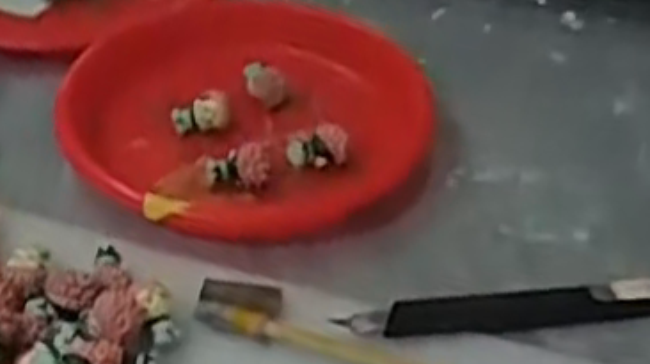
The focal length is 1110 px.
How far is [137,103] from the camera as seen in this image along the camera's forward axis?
54.7 centimetres

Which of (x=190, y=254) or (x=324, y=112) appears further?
(x=324, y=112)

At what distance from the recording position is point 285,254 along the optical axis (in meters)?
0.49

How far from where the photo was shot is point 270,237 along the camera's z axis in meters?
0.50

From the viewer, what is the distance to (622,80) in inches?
26.75

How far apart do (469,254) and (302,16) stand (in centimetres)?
17.5

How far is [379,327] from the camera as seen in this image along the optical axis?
450 mm

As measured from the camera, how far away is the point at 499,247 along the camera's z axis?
497mm

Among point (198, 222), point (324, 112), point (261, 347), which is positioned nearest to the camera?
point (261, 347)

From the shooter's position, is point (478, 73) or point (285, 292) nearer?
point (285, 292)

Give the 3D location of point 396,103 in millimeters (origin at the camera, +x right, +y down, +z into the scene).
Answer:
(37, -40, 576)

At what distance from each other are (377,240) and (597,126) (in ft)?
0.84

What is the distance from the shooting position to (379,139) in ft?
1.91

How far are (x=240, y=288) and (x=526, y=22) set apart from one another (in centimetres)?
29.3

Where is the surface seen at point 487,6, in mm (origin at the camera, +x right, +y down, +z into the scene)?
(97, -105, 671)

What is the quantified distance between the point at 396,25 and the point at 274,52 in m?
0.13

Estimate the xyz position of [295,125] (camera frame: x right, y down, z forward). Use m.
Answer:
(-0.015, -0.029, 0.564)

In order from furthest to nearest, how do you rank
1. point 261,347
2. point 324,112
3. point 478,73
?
point 478,73, point 324,112, point 261,347

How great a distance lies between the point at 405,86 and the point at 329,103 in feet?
0.15

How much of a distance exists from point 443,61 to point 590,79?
0.289ft

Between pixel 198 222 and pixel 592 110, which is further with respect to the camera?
pixel 592 110

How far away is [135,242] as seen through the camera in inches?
19.27

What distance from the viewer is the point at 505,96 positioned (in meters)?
0.69
